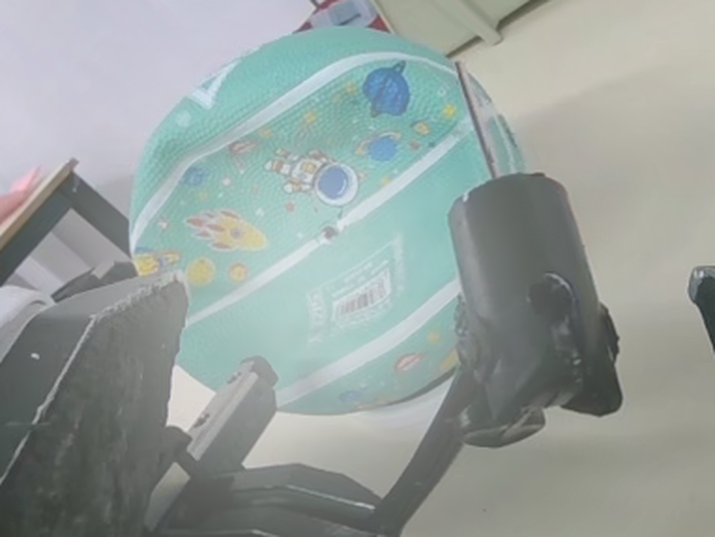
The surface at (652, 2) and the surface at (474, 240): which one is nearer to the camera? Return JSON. {"answer": "surface at (474, 240)"}
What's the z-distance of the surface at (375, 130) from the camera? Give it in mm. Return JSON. {"answer_mm": 272}
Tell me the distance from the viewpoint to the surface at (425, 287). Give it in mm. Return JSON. {"answer_mm": 268}
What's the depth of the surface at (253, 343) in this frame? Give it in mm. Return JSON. {"answer_mm": 311}
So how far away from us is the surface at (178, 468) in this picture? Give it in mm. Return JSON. {"answer_mm": 219}
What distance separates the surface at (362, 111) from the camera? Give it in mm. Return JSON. {"answer_mm": 268}
